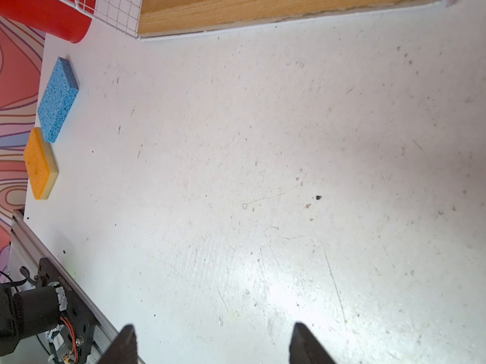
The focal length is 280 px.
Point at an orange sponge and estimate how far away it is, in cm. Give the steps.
Location: (40, 164)
Opposite edges: (31, 130), (49, 195)
Size in the image = √((49 − 31)² + (195 − 130)²) = 67 px
Actual size ≈ 12.3 cm
Distance from the camera = focal length × actual size ÷ size in the image = 280 × 12.3 ÷ 67 = 51.4 cm
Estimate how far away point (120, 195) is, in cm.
37.1
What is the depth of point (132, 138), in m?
0.358
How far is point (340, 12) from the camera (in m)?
0.190
